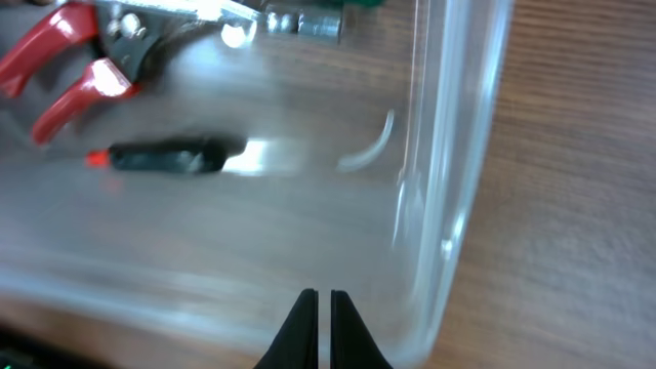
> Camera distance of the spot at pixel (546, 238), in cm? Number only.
16.5
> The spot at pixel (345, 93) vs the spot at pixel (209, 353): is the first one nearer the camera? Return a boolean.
True
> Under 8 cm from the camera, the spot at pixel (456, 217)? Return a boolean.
False
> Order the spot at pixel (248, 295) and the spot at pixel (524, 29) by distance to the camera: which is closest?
spot at pixel (524, 29)
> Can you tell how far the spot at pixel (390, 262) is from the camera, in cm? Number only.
19.7
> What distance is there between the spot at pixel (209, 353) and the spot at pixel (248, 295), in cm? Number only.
9.5
